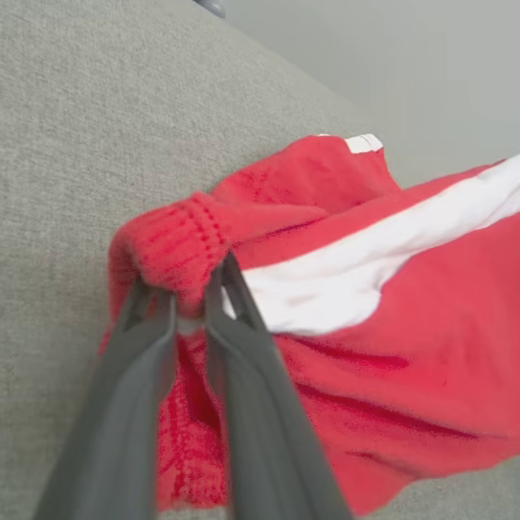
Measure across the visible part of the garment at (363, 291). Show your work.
True span: about 16.5 cm
Edge pixels: (310, 137), (428, 477)
Span in the image = sqrt((428 - 310)^2 + (477 - 137)^2) = 360 px
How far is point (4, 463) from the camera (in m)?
0.12
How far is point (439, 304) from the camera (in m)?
0.18
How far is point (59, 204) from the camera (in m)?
0.16
